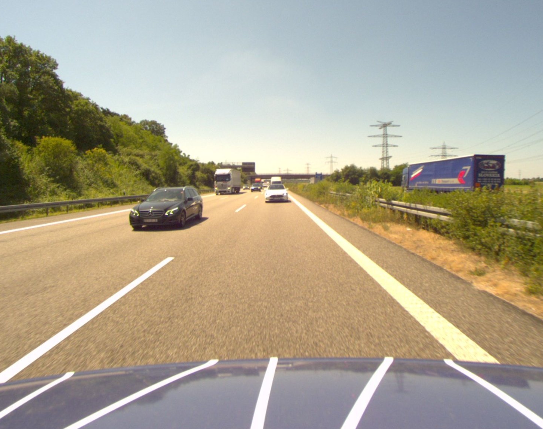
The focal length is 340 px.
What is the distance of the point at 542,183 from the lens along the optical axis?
664 cm

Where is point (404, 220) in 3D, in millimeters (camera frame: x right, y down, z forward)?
(4402, 159, 11195)

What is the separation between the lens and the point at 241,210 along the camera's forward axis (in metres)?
20.7

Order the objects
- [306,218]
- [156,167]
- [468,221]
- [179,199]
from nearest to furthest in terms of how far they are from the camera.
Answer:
[468,221] < [179,199] < [306,218] < [156,167]

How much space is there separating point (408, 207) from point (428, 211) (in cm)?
134

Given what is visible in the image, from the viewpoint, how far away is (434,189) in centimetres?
3452

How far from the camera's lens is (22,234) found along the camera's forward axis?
12.9 m

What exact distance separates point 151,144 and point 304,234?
7182cm

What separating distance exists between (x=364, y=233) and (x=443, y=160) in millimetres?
26690

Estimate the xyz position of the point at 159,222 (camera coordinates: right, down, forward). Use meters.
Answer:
(-3.80, 0.25, 11.67)

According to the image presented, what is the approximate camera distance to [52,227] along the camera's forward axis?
14480mm

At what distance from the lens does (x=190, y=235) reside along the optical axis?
11319 millimetres

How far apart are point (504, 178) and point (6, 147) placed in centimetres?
3435

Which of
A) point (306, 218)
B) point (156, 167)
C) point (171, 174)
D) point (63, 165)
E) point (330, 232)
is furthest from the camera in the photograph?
point (171, 174)

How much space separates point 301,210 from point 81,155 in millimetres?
30164

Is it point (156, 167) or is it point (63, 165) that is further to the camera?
point (156, 167)

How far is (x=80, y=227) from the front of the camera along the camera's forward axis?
14.4 metres

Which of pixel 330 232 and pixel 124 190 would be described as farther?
pixel 124 190

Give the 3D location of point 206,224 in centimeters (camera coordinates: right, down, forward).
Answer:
(-270, 37, 1432)

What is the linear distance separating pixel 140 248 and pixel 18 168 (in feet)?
67.8

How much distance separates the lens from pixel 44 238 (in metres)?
11.5

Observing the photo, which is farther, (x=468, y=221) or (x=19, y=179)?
(x=19, y=179)

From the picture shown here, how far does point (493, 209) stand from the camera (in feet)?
21.8
